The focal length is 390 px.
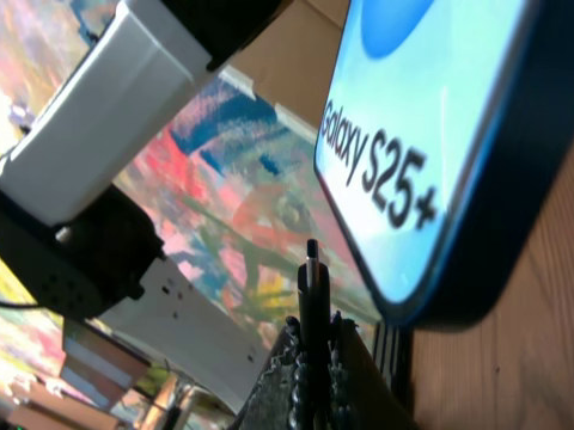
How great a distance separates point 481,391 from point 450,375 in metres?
0.051

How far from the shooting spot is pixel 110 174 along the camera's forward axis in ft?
0.861

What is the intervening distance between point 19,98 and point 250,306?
93.7 cm

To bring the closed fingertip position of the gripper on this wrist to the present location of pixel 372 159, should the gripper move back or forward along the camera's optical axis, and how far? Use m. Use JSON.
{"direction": "back", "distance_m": 0.039}

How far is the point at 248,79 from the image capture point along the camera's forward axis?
80.9 centimetres

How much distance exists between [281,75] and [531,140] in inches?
31.55

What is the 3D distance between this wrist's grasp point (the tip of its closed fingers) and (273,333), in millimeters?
1481

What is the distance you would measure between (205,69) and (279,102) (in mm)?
643

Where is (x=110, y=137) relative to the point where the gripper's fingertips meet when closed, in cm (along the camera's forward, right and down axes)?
(14.3, -11.0, -8.1)

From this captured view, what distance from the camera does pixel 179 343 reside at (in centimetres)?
33.6

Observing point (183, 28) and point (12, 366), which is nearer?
point (183, 28)

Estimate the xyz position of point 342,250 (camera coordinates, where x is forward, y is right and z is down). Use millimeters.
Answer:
(1085, 158, 99)

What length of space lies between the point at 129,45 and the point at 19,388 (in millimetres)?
4145

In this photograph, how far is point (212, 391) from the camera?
0.359 m

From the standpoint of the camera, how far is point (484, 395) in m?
0.386

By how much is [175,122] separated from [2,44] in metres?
0.429

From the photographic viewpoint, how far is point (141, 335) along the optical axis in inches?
12.69

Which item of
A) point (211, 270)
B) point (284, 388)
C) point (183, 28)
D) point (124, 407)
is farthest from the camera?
point (124, 407)

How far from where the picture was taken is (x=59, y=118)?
9.14 inches

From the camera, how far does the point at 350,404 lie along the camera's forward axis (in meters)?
0.061

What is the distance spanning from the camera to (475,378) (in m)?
0.408

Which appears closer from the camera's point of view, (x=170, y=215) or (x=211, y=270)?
(x=170, y=215)

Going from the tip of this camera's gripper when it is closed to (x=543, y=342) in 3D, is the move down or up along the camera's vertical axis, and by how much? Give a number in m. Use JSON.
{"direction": "down", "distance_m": 0.089}

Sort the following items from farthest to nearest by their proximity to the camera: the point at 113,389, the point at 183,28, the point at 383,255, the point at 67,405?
the point at 67,405, the point at 113,389, the point at 183,28, the point at 383,255

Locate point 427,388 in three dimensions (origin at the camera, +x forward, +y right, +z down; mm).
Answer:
(462, 171, 211)

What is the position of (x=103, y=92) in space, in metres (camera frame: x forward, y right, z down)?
(0.218, -0.101, -0.068)
